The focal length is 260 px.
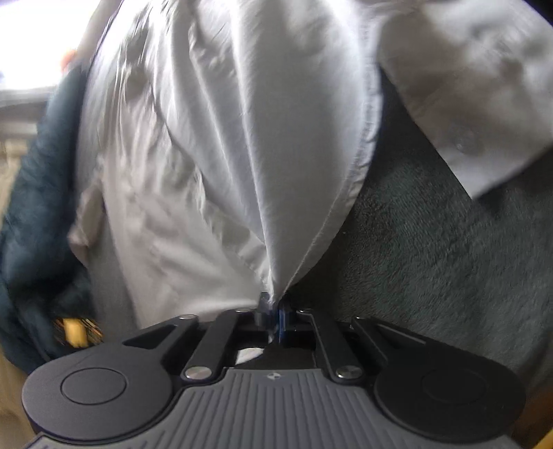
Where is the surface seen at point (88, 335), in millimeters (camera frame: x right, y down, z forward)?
(-518, 266, 519)

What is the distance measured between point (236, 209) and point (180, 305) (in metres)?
0.117

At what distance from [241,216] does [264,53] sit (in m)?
0.107

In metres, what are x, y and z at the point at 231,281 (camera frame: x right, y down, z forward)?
(-0.034, 0.032, 0.183)

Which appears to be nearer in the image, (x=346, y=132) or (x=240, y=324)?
(x=240, y=324)

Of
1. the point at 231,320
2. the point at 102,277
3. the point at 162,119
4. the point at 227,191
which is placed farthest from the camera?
the point at 102,277

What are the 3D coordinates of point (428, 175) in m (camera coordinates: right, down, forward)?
(0.069, -0.028, 0.102)

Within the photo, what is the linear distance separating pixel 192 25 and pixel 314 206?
9.05 inches

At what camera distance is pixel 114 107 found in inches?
14.75

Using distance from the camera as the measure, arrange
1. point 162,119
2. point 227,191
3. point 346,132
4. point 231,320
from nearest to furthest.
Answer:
1. point 231,320
2. point 346,132
3. point 227,191
4. point 162,119

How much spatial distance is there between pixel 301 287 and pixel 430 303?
0.070 m

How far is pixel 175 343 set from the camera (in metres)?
0.069

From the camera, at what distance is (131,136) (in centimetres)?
29.4

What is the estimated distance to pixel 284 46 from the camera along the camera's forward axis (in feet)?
0.362

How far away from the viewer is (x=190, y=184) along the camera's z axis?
19.8 centimetres

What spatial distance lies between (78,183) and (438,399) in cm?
95.0

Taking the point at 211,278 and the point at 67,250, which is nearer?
the point at 211,278

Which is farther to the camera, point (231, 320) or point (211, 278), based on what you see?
point (211, 278)

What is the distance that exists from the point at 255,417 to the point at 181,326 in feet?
0.144

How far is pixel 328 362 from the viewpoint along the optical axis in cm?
6.1

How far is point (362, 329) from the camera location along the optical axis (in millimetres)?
77

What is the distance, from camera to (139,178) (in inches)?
10.60

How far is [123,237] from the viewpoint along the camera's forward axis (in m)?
0.319
